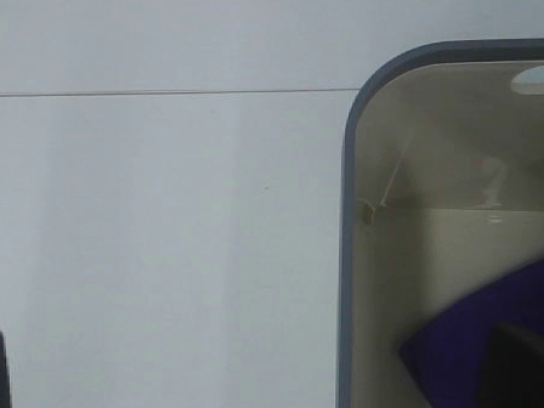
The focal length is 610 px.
Operator: distance camera the spot at pixel (x=207, y=100)
Roughly is fine.
Robot: 527 millimetres.
Operator: What's the spatial distance between the folded towel near (x=532, y=315) and the spot at pixel (x=370, y=343)? Roughly is fine.
Robot: 114 millimetres.
Operator: What's the camera depth reading for the folded towel near (x=532, y=315)? Roughly is fine.
Robot: 442 millimetres.
Operator: Which lies at the greater depth: the spot at pixel (x=508, y=406) or the spot at pixel (x=508, y=242)?
Robot: The spot at pixel (x=508, y=242).
Operator: From the camera, how far is the spot at pixel (x=289, y=180)? Roughly is fine.
Robot: 503 millimetres.
Operator: Where along the depth axis is the spot at pixel (x=37, y=310), counting from the camera? Roughly is fine.
Robot: 483 millimetres.
